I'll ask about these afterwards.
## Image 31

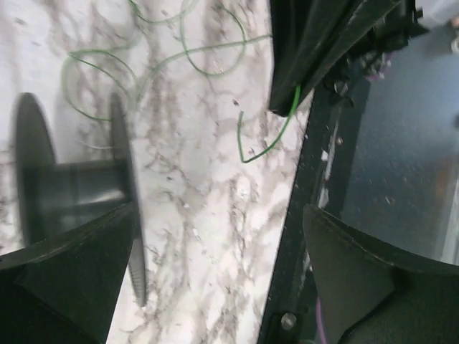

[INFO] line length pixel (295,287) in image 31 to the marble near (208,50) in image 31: 41.8 cm.
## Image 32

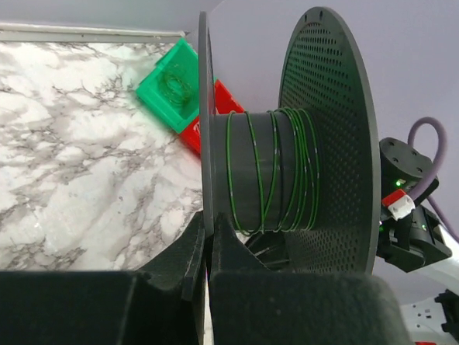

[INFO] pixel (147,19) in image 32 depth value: 69.9 cm.
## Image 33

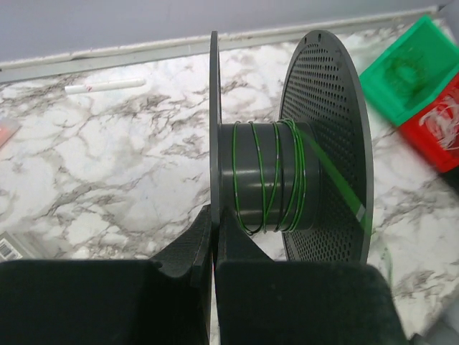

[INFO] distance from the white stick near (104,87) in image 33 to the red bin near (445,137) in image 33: 65.8 cm.
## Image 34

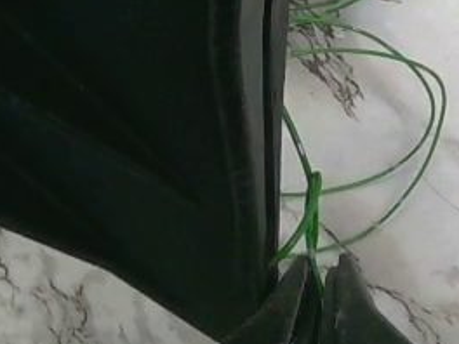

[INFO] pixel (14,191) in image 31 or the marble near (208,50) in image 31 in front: Pixel (14,191) in image 31.
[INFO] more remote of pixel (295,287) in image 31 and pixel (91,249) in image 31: Pixel (295,287) in image 31.
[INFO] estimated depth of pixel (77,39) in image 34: 9.9 cm.
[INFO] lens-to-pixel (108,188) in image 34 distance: 11.6 cm.
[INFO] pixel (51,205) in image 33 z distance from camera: 41.0 cm.
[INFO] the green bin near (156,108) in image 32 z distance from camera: 60.8 cm.
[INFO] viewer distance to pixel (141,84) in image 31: 37.0 cm.
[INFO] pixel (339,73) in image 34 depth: 28.0 cm.
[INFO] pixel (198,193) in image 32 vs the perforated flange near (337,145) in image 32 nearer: The perforated flange near (337,145) in image 32.
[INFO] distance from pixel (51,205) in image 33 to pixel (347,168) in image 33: 42.5 cm.
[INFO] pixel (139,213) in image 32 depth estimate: 52.5 cm.
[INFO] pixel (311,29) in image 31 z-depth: 13.1 cm.
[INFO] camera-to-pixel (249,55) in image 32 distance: 83.8 cm.
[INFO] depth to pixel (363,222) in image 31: 56.8 cm.
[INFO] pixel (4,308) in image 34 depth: 25.5 cm.
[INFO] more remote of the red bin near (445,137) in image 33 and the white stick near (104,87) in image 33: The red bin.
